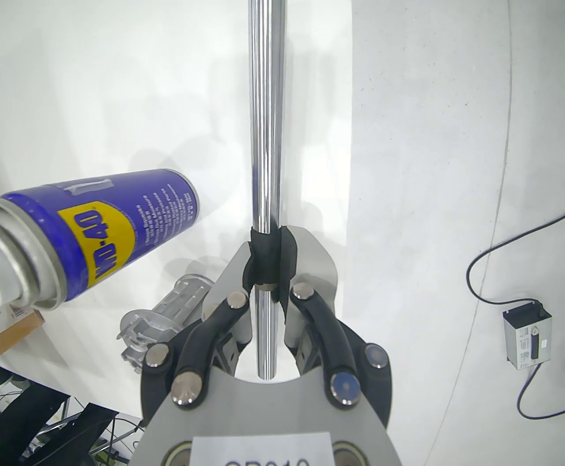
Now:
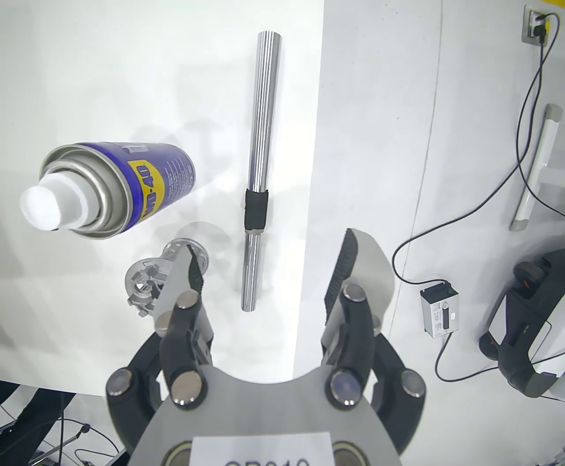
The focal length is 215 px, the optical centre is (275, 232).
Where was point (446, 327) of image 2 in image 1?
[534, 357]
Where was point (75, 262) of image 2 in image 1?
[98, 293]
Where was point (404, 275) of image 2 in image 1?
[482, 293]
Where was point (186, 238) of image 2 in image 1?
[197, 275]
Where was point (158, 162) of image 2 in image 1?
[125, 200]
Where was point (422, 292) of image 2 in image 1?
[505, 314]
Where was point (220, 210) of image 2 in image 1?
[230, 243]
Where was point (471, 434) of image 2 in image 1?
out of view
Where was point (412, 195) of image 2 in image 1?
[491, 195]
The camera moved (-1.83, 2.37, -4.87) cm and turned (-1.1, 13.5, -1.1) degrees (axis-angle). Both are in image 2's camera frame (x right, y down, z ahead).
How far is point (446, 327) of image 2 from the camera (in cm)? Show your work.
Same point in image 1: (534, 357)
Lens distortion: too large to triangulate
Depth by eye ≈ 90.2 cm
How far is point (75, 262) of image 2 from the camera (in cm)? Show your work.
Same point in image 1: (98, 293)
Lens distortion: too large to triangulate
Depth by eye ≈ 21.5 cm
